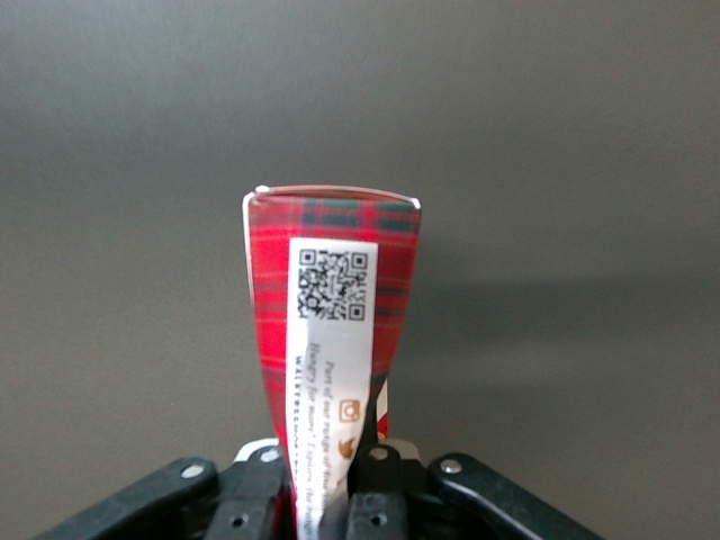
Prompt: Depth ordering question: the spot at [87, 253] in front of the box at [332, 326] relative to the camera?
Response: No

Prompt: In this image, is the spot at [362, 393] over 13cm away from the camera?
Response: No

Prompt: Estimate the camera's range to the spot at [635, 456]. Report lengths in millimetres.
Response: 236

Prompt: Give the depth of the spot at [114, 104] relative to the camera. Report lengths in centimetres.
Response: 23.5

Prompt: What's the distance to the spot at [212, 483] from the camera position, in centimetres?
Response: 10.9

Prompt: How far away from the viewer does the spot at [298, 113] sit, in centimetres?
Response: 23.4

